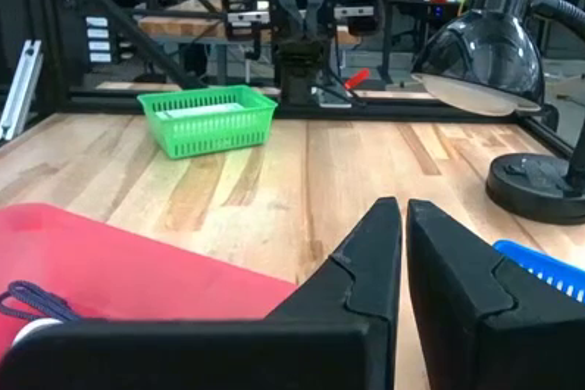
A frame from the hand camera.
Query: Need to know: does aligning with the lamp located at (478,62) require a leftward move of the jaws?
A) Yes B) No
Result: B
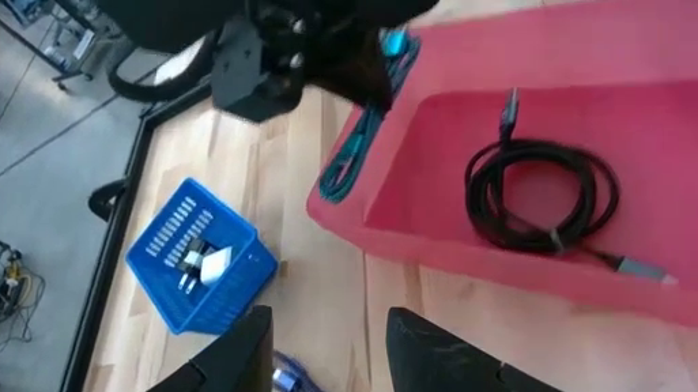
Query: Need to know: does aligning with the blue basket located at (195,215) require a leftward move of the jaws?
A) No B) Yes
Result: B
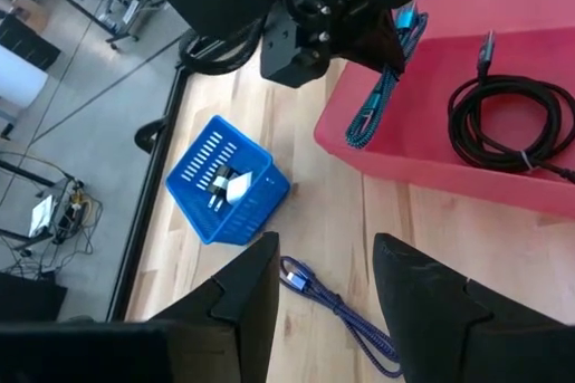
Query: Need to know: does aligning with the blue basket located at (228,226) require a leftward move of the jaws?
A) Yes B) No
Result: A
